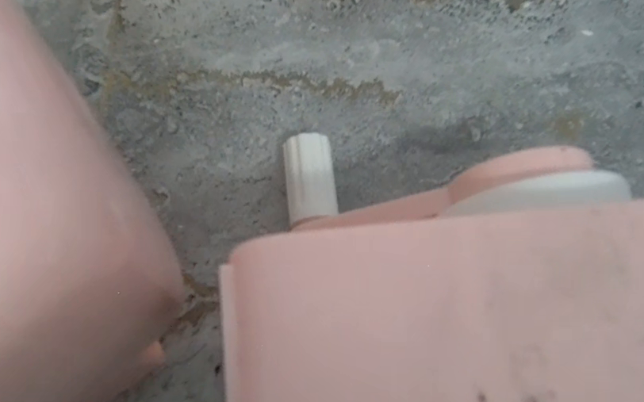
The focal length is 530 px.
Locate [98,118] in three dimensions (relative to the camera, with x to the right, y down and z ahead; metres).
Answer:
(-0.056, -0.019, 0.130)

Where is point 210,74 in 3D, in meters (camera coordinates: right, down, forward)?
(-0.029, -0.030, 0.136)

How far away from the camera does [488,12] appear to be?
149 mm

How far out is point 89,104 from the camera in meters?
0.131

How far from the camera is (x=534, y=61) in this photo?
14.6 centimetres

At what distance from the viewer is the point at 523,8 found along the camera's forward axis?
0.150 m

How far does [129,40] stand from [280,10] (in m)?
0.040

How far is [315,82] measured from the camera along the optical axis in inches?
5.45

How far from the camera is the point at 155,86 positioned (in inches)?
5.28

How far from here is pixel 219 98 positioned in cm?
13.5

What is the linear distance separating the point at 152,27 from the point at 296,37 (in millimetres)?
37

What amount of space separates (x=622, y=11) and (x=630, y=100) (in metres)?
0.025

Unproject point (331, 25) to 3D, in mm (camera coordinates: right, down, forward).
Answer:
(2, -43, 144)

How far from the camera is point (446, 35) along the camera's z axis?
146mm

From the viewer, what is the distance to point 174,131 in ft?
0.430
